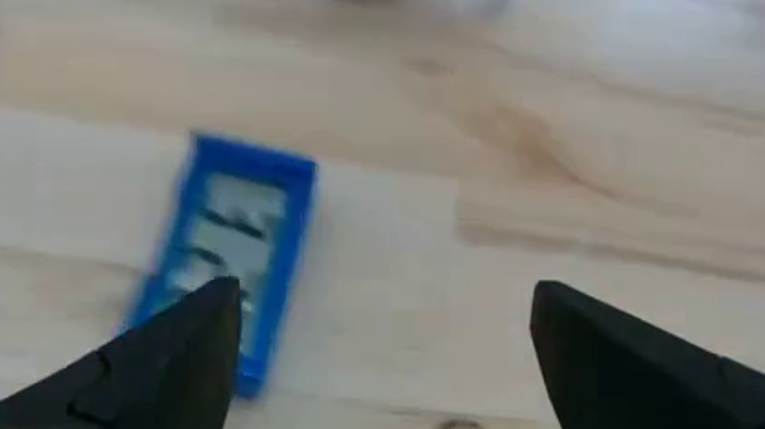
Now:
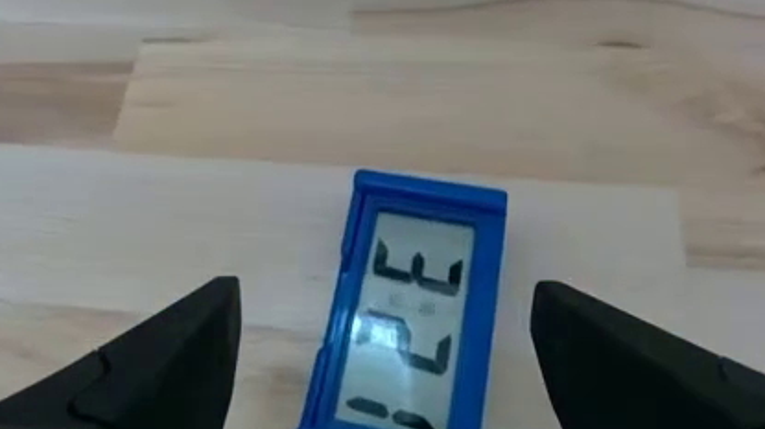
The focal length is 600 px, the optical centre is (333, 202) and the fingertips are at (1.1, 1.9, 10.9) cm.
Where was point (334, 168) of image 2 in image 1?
[174, 133]
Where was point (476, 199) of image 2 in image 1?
[294, 166]
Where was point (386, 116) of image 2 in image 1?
[228, 97]
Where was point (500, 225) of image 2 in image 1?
[307, 189]
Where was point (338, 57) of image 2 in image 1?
[193, 45]
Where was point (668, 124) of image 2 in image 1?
[455, 132]
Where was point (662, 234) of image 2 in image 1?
[438, 213]
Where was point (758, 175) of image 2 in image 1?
[514, 178]
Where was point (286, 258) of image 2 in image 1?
[120, 203]
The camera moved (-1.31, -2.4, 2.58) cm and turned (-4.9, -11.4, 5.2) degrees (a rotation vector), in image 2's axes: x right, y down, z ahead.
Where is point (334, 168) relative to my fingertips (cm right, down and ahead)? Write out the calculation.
Match in image 1: (174, 133)
Lens distortion: small
Corrected for the turn = (174, 133) rotated by (4.9, 11.4, -5.2) degrees = (288, 93)
Shift in y = 93 - 168 = -75 px
Pixels from centre = 93 - 202 = -109 px
Depth = (focal length * move down - pixels from centre * move ahead) / shift = (600 * (-2.4) - (-109) * 2.58) / (-75) = (-1440 - (-281.22)) / (-75) = -1158.78 / (-75) = 15.5 cm
Right of the camera = (x - centre x) * depth / focal length = (334 - 333) * 15.5 / 600 = 0.0 cm
Down from the camera = (y - centre y) * depth / focal length = (168 - 202) * 15.5 / 600 = -0.9 cm
Offset = (right, down, depth) - fingertips = (0.0, -0.9, 15.5) - (1.1, 1.9, 10.9) = (-1.1, -2.8, 4.6) cm
Would closing now pinch that exact spot? no
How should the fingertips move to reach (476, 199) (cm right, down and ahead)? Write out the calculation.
Match in image 1: (294, 166)
Lens distortion: small
Corrected for the turn = (294, 166) rotated by (4.9, 11.4, -5.2) degrees = (408, 112)
Shift in y = 112 - 199 = -87 px
Pixels from centre = 112 - 202 = -90 px
Depth = (focal length * move down - pixels from centre * move ahead) / shift = (600 * (-2.4) - (-90) * 2.58) / (-87) = (-1440 - (-232.2)) / (-87) = -1207.8 / (-87) = 13.9 cm
Right of the camera = (x - centre x) * depth / focal length = (476 - 333) * 13.9 / 600 = 3.3 cm
Down from the camera = (y - centre y) * depth / focal length = (199 - 202) * 13.9 / 600 = -0.1 cm
Offset = (right, down, depth) - fingertips = (3.3, -0.1, 13.9) - (1.1, 1.9, 10.9) = (2.2, -2.0, 3.0) cm
Would closing now pinch that exact spot? no
